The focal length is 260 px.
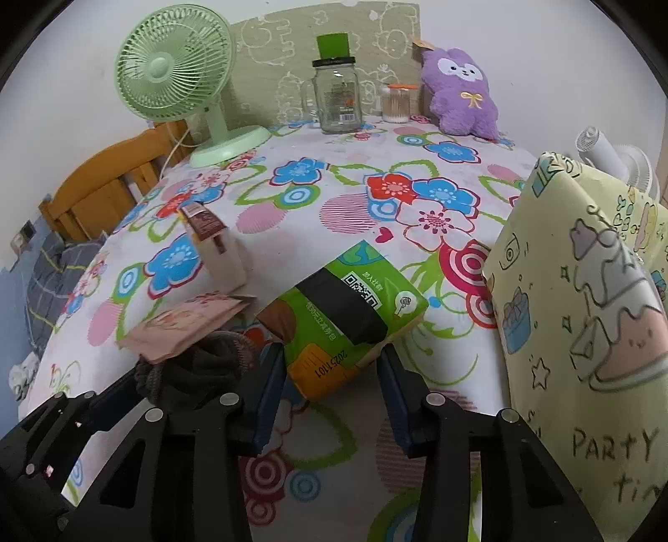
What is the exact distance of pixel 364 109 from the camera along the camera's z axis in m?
0.458

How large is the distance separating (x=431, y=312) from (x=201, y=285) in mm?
170

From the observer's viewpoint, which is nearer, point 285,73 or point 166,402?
point 166,402

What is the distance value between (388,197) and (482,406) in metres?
0.194

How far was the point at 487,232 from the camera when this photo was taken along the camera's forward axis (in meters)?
0.185

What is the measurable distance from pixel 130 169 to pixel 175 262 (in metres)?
0.603

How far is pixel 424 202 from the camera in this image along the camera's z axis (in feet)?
0.725

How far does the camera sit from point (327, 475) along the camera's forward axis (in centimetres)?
9.7

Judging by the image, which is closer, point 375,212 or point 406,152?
point 375,212

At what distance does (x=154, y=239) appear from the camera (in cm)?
25.0

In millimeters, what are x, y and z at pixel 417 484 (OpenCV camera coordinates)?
(39, 92, 88)

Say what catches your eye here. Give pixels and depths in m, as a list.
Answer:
- green tissue pack (347, 317): 0.110 m
- desk (334, 234): 0.204 m

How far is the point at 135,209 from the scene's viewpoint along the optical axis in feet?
1.106

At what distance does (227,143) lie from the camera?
388 millimetres

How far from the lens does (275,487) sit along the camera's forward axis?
0.094m

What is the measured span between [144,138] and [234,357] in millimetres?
672

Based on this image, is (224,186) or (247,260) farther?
(224,186)

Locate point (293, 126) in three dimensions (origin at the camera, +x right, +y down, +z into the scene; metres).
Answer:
(-0.080, -0.334, 0.461)
